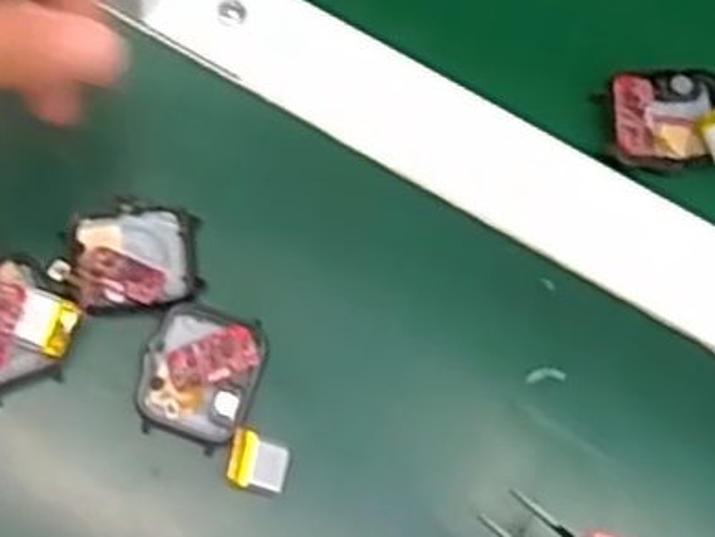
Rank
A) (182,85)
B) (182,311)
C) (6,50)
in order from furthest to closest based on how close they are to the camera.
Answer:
(182,85)
(182,311)
(6,50)

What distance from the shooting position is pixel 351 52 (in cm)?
43.0

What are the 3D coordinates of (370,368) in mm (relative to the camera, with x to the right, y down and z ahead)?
(7, 61, 683)

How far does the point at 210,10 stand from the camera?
41.7cm

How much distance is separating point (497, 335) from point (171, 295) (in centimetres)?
32.9

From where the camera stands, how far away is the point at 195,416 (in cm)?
37.3

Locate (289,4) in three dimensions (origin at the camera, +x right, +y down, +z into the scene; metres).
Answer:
(-0.026, -0.098, 0.428)

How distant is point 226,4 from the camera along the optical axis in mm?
420

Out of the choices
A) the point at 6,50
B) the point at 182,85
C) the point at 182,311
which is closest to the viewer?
the point at 6,50

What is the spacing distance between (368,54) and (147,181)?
25.3cm

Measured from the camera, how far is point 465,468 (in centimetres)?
67.6

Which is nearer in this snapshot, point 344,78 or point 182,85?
point 344,78

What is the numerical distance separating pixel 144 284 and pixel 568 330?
1.131ft

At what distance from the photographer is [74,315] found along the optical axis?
0.367 metres

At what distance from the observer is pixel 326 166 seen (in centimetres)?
66.1

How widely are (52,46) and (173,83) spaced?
1.089 feet

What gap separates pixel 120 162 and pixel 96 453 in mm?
294

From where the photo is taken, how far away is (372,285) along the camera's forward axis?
2.223 feet

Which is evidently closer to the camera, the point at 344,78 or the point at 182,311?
the point at 182,311

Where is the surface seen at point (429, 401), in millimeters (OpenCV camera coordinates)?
(42, 81, 681)

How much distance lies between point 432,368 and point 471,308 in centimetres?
4.3

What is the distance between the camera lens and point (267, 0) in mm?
425
